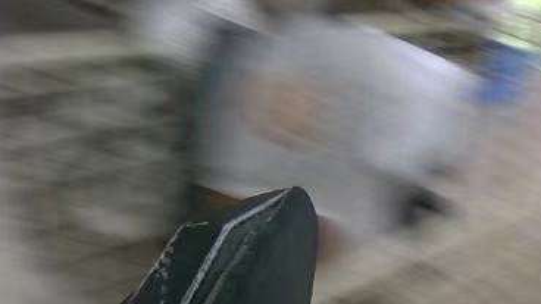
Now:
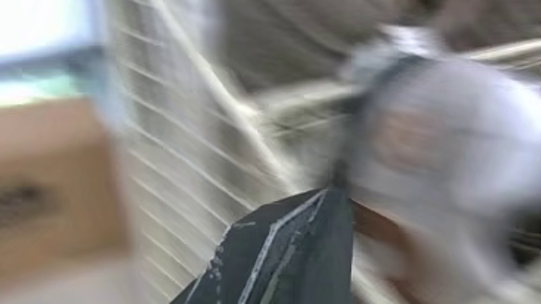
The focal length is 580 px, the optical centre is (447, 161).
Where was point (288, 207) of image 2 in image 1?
on the gripper
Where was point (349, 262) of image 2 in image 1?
on the gripper
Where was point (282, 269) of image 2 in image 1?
on the gripper
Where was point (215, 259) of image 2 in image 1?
on the gripper
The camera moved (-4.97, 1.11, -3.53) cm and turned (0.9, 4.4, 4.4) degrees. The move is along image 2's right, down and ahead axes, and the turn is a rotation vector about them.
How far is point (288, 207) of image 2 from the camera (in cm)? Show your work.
In image 1: it moves with the camera, so can't triangulate
Estimated depth: about 8.2 cm
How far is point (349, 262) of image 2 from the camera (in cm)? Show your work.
In image 1: it moves with the camera, so can't triangulate
Estimated depth: about 9.6 cm
